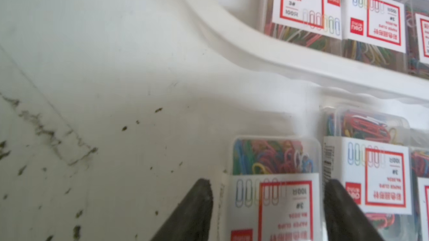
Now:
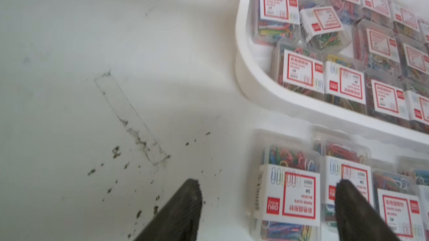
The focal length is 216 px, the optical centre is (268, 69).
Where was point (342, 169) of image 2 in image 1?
[366, 155]
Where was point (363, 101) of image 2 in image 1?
[401, 48]
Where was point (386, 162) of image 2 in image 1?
[425, 131]
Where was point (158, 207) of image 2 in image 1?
[82, 227]
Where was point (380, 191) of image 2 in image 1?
[421, 180]
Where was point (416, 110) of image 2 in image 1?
out of view
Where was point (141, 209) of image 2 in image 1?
[52, 234]
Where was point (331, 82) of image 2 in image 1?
[353, 21]
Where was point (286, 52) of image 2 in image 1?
out of view
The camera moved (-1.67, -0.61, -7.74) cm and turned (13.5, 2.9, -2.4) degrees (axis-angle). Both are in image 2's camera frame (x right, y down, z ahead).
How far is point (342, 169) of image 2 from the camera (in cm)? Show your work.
Match in image 1: (366, 155)
Lens distortion: small, but non-square pixels can throw off triangulation
Estimated depth ~ 19.1 cm
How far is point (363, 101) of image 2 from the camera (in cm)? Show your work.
Match in image 1: (401, 48)
Lens distortion: small
With the camera's turn undone = (401, 48) rotated by (-13.5, -2.9, 2.4) degrees = (387, 104)
Shift in x = 387 - 363 = 24 px
Pixels from centre = 387 - 268 = 119 px
Depth = (focal length * move right - pixels from centre * move ahead) / shift = (216 * (-1.67) - 119 * (-7.74)) / 24 = (-360.72 - (-921.06)) / 24 = 560.34 / 24 = 23.3 cm
